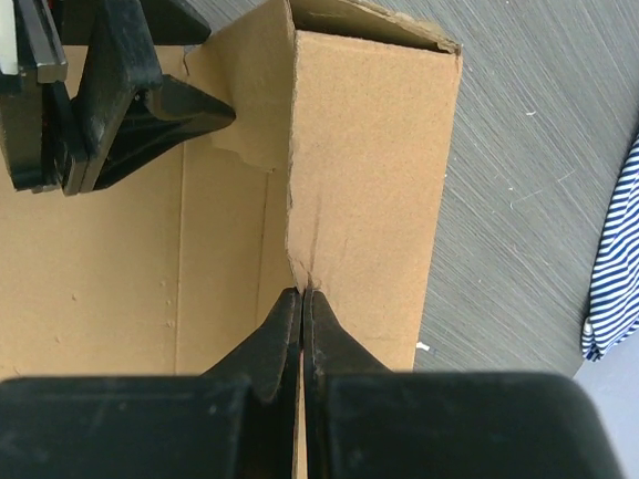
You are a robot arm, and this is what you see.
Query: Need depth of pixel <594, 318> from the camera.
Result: about 52.8 cm
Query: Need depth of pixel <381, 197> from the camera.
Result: about 14.5 cm
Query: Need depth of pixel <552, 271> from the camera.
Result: about 49.6 cm
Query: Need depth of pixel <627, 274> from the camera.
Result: about 52.3 cm
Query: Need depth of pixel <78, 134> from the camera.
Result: about 14.7 cm
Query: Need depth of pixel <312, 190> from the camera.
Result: about 13.5 cm
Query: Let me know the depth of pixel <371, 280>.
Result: about 15.3 cm
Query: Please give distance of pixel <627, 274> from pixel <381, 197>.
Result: about 51.5 cm
